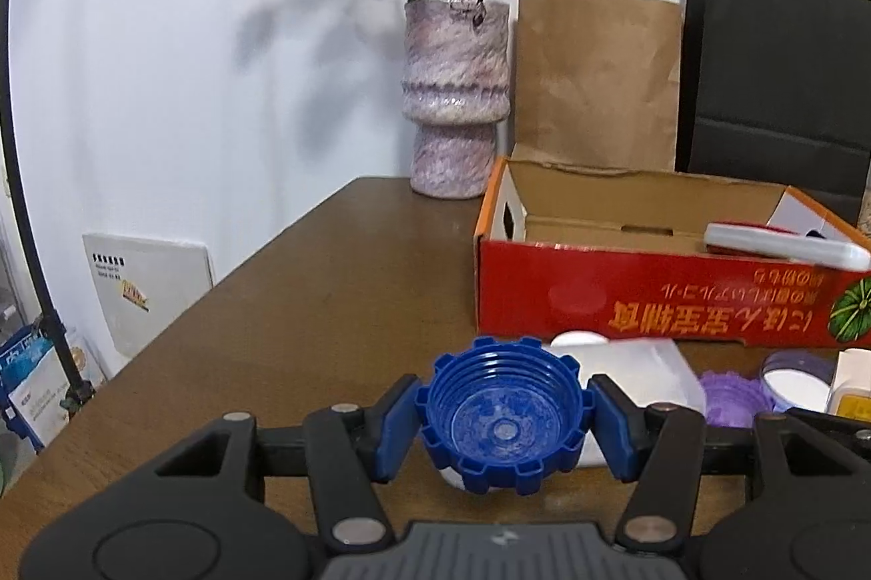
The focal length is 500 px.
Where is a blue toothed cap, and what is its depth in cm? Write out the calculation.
Pixel: (503, 413)
Edges: (419, 416), (591, 416)
Apparent size = 591 - 419 = 172 px
Real size ≈ 4.8 cm
Distance from the camera = focal length · real size / apparent size = 500 · 4.8 / 172 = 14.0 cm
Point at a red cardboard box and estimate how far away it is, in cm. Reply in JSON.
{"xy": [607, 253], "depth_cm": 29.4}
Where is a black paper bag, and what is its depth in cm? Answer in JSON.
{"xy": [781, 63], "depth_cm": 48.0}
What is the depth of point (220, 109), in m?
0.69
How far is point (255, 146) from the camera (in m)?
0.72
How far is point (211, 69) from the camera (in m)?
0.67
